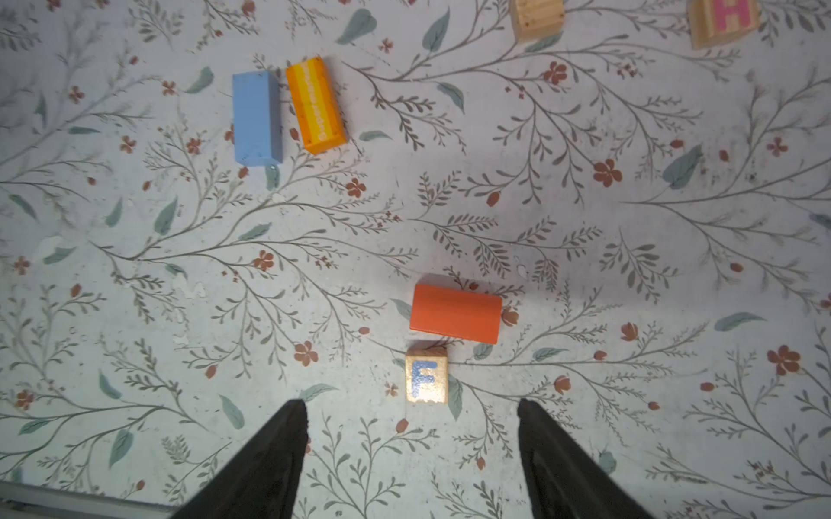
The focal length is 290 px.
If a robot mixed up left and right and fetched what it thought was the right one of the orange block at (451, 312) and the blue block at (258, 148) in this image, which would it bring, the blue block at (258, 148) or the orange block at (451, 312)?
the blue block
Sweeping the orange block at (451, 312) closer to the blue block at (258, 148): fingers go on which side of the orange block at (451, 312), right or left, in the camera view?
right
